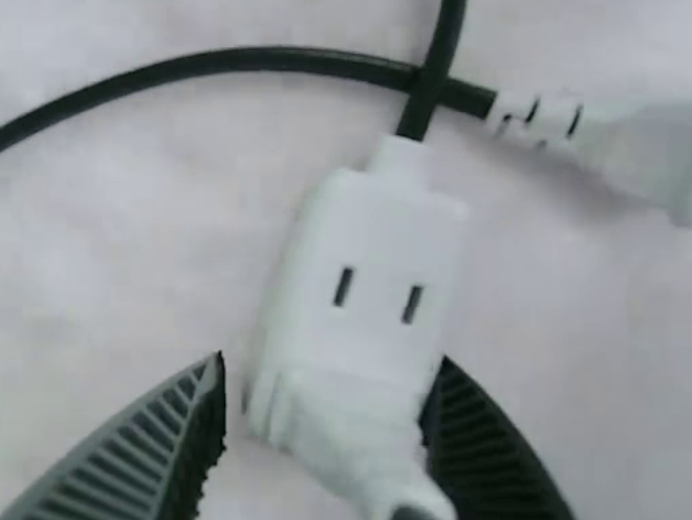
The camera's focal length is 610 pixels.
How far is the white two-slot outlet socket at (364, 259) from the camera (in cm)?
12.0
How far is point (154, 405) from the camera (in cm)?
10.6
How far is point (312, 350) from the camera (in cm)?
12.2
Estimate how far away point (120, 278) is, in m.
0.129
